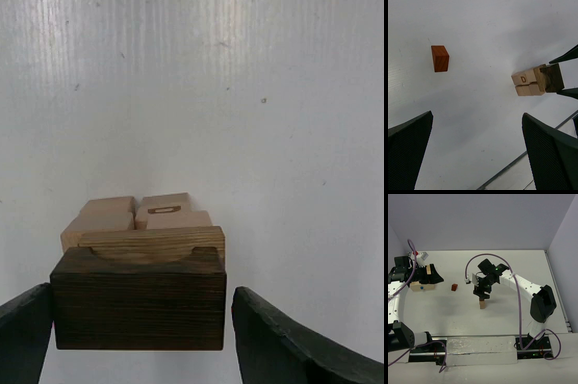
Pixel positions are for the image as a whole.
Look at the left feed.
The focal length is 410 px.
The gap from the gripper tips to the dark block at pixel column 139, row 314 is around 1.2cm.
